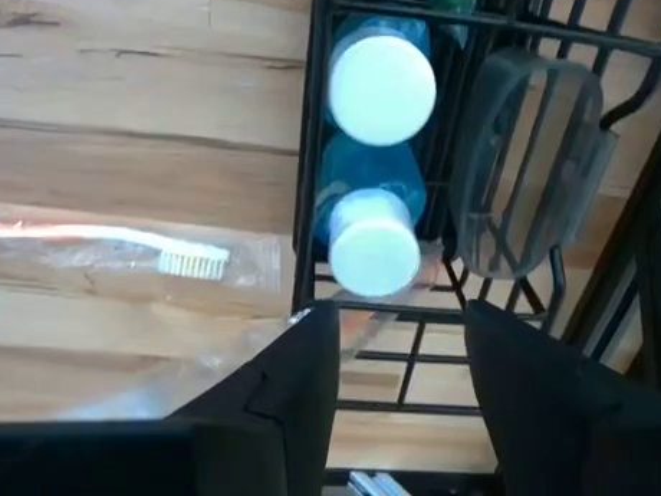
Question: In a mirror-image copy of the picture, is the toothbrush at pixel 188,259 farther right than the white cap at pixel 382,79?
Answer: Yes.

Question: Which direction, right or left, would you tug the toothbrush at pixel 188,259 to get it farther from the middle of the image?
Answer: Left.

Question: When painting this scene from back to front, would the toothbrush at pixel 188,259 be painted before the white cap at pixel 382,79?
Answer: Yes.

